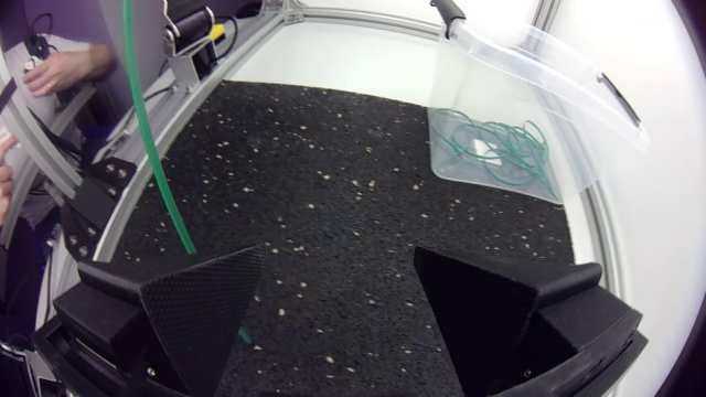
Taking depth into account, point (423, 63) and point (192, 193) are 48.5 centimetres apart.
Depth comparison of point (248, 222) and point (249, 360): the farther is point (248, 222).
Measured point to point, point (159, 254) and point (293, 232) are 15.8 centimetres apart.
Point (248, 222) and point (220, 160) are 10.1 centimetres apart.
